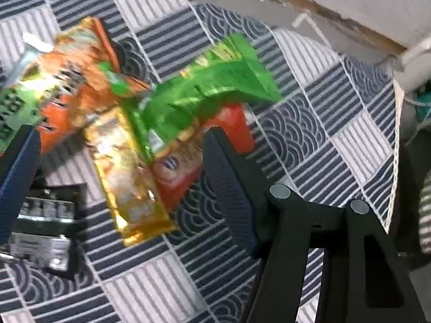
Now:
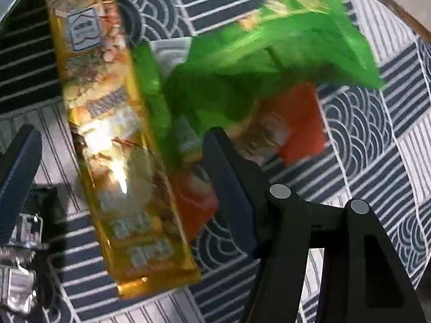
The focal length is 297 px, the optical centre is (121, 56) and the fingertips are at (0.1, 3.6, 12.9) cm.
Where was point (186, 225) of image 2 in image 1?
[163, 198]
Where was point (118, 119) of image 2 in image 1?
[114, 134]
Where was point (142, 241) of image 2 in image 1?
[135, 204]
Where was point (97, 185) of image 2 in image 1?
[105, 173]
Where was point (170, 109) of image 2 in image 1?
[145, 127]
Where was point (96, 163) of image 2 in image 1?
[104, 161]
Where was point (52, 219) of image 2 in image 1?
[77, 207]
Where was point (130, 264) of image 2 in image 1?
[129, 219]
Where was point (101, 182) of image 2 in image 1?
[108, 171]
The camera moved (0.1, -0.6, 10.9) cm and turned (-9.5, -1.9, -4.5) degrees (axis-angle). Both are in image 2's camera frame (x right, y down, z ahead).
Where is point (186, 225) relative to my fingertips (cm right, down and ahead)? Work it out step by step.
Match in image 1: (163, 198)
Lens distortion: noticeable, but triangulation still works here
Without the rotation = (163, 198) rotated by (9.5, 1.9, 4.5) degrees = (161, 145)
Disparity in y = 145 - 225 = -80 px
Pixels from centre = 145 - 56 = 89 px
Depth = (focal length × move down - pixels from centre × move ahead) / disparity = (297 × (-0.6) - 89 × 10.9) / (-80) = (-178.2 - 970.1) / (-80) = -1148.3 / (-80) = 14.4 cm
Right of the camera ≈ 3.7 cm
Down from the camera ≈ 9.4 cm
From the fingertips = (right, down, depth) - fingertips = (3.7, 9.4, 14.4) - (0.1, 3.6, 12.9) = (3.6, 5.8, 1.5) cm
Between the fingers? no
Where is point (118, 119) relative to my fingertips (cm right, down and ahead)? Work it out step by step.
Match in image 1: (114, 134)
Lens distortion: small
Without the rotation = (114, 134) rotated by (9.5, 1.9, 4.5) degrees = (120, 83)
Disparity in y = 83 - 119 = -36 px
Pixels from centre = 83 - 56 = 27 px
Depth = (focal length × move down - pixels from centre × move ahead) / disparity = (297 × (-0.6) - 27 × 10.9) / (-36) = (-178.2 - 294.3) / (-36) = -472.5 / (-36) = 13.1 cm
Right of the camera = (x - centre x) × depth / focal length = (118 - 121) × 13.1 / 297 = -0.1 cm
Down from the camera = (y - centre y) × depth / focal length = (119 - 56) × 13.1 / 297 = 2.8 cm
From the fingertips = (right, down, depth) - fingertips = (-0.1, 2.8, 13.1) - (0.1, 3.6, 12.9) = (-0.2, -0.8, 0.2) cm
Between the fingers? yes
